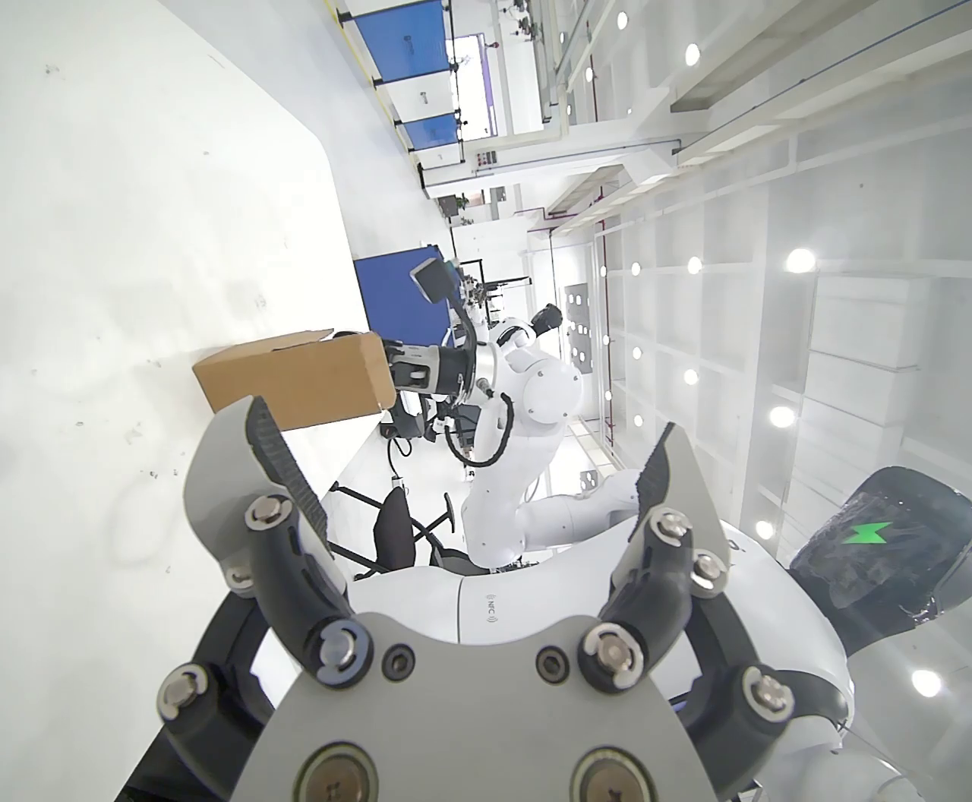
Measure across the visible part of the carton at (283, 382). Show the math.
Actual size ≈ 17.6 cm
Edges: (205, 398), (387, 363)
Size in pixels = √((387 - 205)² + (398 - 363)²) = 185 px
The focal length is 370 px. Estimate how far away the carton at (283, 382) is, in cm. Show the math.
Distance from the camera = focal length × actual size / size in pixels = 370 × 17.6 / 185 = 35.2 cm
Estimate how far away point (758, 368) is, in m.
5.181
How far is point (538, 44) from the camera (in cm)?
534.2
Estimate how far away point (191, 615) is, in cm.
28.5
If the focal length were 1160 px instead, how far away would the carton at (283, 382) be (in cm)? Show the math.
Distance from the camera = focal length × actual size / size in pixels = 1160 × 17.6 / 185 = 110.4 cm
